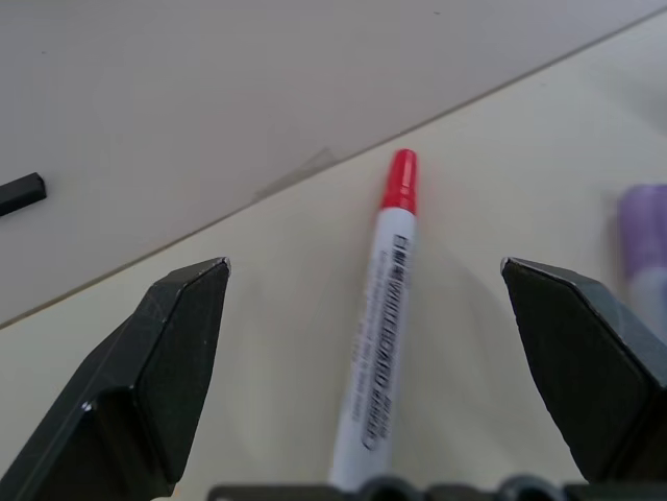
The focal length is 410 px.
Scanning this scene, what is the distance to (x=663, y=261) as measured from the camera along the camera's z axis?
0.121 metres

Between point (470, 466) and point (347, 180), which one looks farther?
point (347, 180)

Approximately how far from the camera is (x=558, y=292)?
80mm

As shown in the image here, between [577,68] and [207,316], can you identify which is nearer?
[207,316]

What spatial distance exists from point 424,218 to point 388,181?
0.021 meters

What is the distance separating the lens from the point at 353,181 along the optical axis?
0.164m

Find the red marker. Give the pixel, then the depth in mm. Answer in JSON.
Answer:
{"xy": [383, 334], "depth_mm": 122}

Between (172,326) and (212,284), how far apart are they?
0.93 inches

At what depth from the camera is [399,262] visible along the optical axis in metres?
0.134

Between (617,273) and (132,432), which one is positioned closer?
(132,432)

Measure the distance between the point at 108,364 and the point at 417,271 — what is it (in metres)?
0.100

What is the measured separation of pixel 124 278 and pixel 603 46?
9.56 inches

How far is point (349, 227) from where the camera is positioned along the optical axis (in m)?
0.152

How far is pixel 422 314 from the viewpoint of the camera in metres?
0.130

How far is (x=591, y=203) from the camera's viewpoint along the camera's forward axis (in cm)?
14.7

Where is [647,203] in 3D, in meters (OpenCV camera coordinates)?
(0.103, -0.016, 0.133)

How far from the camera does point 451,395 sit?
0.116 metres

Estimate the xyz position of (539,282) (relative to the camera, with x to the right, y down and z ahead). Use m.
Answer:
(0.044, 0.007, 0.088)
